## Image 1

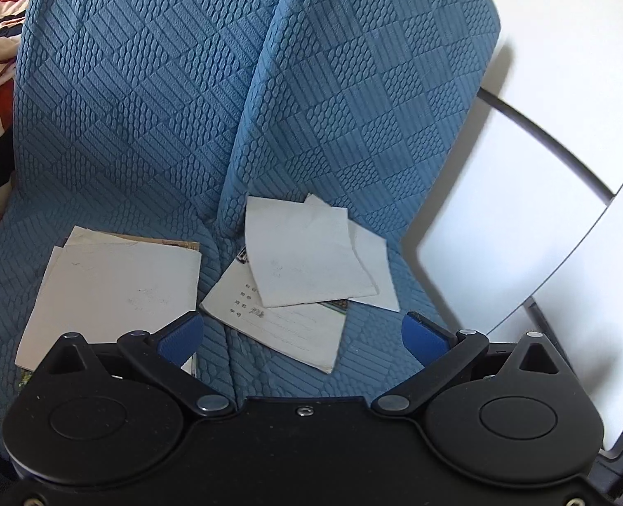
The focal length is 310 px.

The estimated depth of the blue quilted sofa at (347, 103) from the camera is 37.7 cm.
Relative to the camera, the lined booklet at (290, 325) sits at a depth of 37.4 cm.
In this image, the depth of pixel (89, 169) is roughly 35.0 cm.
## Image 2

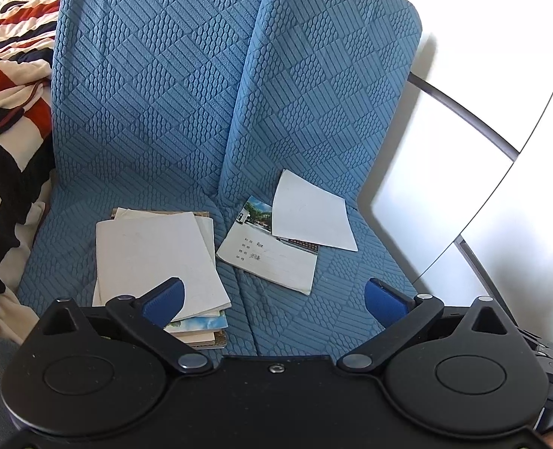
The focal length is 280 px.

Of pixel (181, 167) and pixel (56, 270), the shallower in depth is pixel (56, 270).
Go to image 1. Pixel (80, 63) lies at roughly 25.0 cm from the camera.
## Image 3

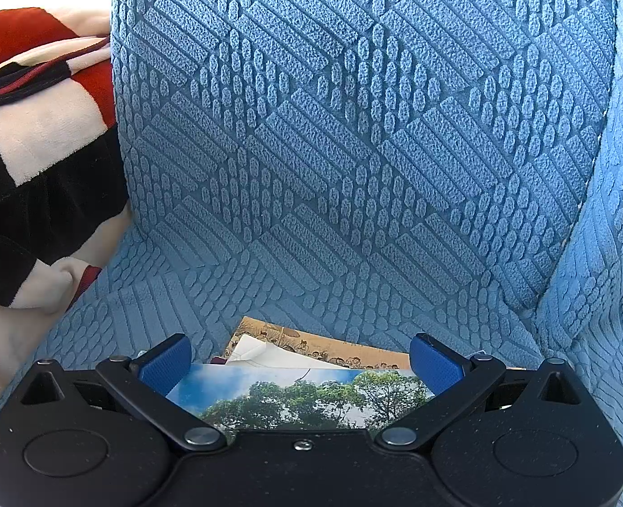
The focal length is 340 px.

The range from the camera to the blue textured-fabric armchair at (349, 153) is 21.2 cm.
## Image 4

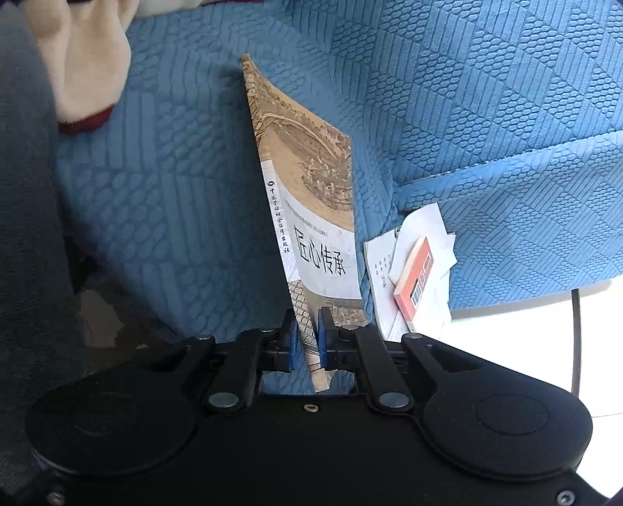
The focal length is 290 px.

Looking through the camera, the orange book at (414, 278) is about 46.1 cm away.
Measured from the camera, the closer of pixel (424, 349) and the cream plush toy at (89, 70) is pixel (424, 349).
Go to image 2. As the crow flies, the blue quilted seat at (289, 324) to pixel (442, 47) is 69.8 cm.
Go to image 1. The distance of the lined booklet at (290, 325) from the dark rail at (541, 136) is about 51.7 cm.
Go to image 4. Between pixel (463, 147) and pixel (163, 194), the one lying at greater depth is pixel (463, 147).
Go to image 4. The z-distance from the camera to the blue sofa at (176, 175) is 19.6 cm.
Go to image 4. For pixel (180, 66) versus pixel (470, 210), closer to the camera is pixel (180, 66).
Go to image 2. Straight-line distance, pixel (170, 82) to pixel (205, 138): 12.7 cm.
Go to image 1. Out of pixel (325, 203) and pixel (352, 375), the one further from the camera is pixel (325, 203).
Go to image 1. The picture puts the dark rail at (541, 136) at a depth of 40.1 cm.
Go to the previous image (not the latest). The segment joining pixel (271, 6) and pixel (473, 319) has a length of 24.6 cm.
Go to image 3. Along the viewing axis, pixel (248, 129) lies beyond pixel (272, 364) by 6.9 cm.
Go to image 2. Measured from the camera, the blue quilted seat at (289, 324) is 41.1 cm away.
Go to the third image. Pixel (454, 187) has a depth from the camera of 20.4 cm.
